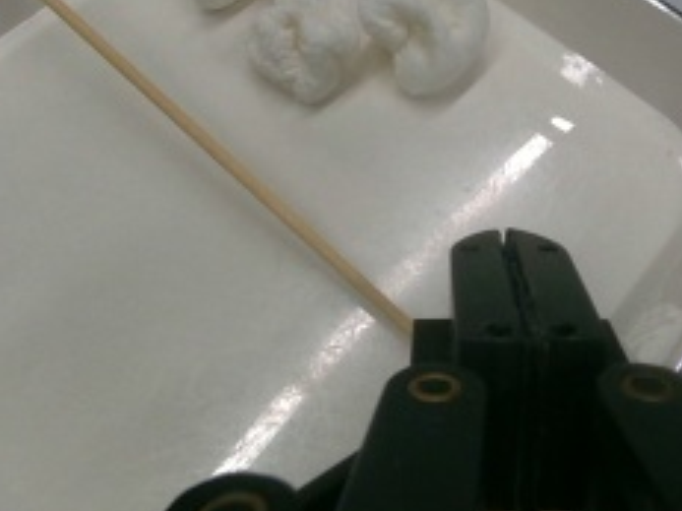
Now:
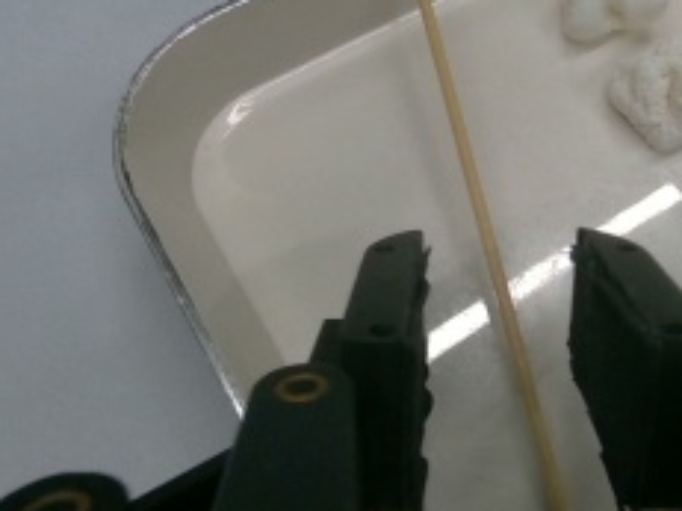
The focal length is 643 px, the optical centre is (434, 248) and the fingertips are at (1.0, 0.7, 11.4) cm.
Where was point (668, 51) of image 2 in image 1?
[284, 0]
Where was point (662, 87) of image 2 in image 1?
[287, 38]
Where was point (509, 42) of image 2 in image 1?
[144, 25]
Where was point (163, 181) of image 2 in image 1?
out of view
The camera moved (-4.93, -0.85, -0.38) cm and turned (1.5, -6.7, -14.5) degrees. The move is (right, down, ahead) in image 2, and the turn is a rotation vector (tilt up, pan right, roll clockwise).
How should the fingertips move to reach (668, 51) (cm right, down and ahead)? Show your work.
Same point in image 1: (284, 0)
Lens distortion: small
With the camera's turn undone = (284, 0) rotated by (-1.5, 6.7, 14.5) degrees = (424, 3)
Disparity in x = 424 − 668 = -244 px
Pixels from centre = 424 − 434 = -10 px
Depth = (focal length × move right − pixels from centre × move ahead) / disparity = (643 × (-4.93) − (-10) × (-0.38)) / (-244) = (-3169.99 − 3.8) / (-244) = -3173.79 / (-244) = 13.0 cm
Right of the camera = (x − centre x) × depth / focal length = (668 − 434) × 13.0 / 643 = 4.7 cm
Down from the camera = (y − centre y) × depth / focal length = (51 − 248) × 13.0 / 643 = -4.0 cm
Offset = (right, down, depth) − fingertips = (4.7, -4.0, 13.0) − (1.0, 0.7, 11.4) = (3.7, -4.7, 1.6) cm
Between the fingers? no
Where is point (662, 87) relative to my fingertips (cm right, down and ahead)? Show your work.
Same point in image 1: (287, 38)
Lens distortion: small
With the camera's turn undone = (287, 38) rotated by (-1.5, 6.7, 14.5) degrees = (418, 39)
Disparity in x = 418 − 662 = -244 px
Pixels from centre = 418 − 434 = -16 px
Depth = (focal length × move right − pixels from centre × move ahead) / disparity = (643 × (-4.93) − (-16) × (-0.38)) / (-244) = (-3169.99 − 6.08) / (-244) = -3176.07 / (-244) = 13.0 cm
Right of the camera = (x − centre x) × depth / focal length = (662 − 434) × 13.0 / 643 = 4.6 cm
Down from the camera = (y − centre y) × depth / focal length = (87 − 248) × 13.0 / 643 = -3.3 cm
Offset = (right, down, depth) − fingertips = (4.6, -3.3, 13.0) − (1.0, 0.7, 11.4) = (3.6, -4.0, 1.6) cm
Between the fingers? no
